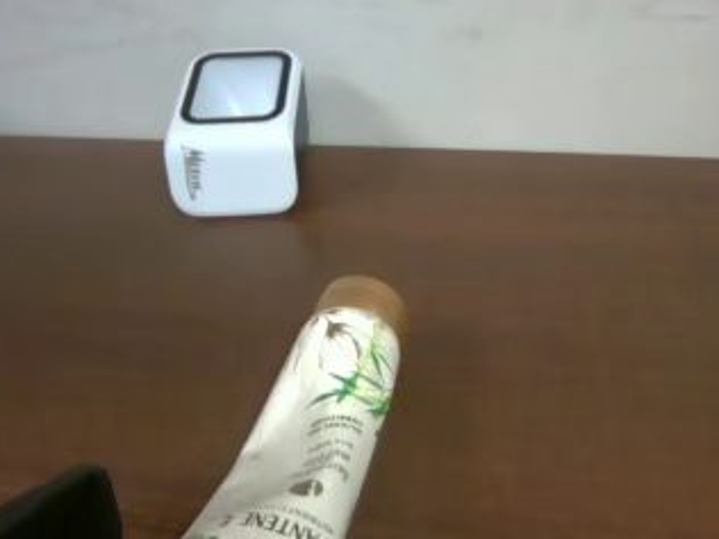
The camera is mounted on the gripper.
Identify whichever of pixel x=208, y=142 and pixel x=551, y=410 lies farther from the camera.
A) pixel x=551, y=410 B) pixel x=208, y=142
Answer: B
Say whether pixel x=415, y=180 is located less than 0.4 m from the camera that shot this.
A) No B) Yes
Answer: A
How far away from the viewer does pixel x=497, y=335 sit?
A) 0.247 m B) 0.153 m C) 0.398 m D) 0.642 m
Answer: C
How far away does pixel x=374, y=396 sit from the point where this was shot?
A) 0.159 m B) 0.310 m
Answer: B
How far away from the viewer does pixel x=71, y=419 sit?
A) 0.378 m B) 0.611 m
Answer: A
